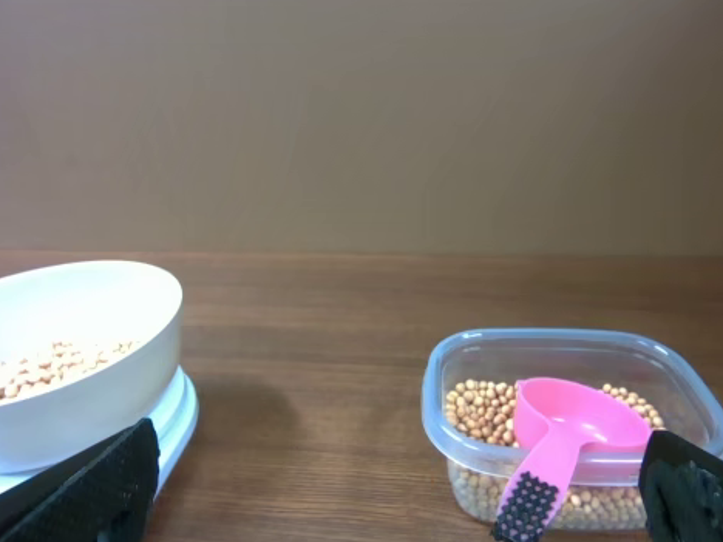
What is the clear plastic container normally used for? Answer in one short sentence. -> It is normally used for storing food or other small items.
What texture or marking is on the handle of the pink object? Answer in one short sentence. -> The handle has a patch of dark raised bumps near its end.
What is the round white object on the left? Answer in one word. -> Bowl
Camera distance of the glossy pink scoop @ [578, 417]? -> I'd say 30.3 centimetres.
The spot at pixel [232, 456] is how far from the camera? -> The spot at pixel [232, 456] sits about 34.9 centimetres away.
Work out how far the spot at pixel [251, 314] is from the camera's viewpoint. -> Roughly 52.2 centimetres.
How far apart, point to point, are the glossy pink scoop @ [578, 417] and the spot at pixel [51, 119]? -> 65.2 centimetres
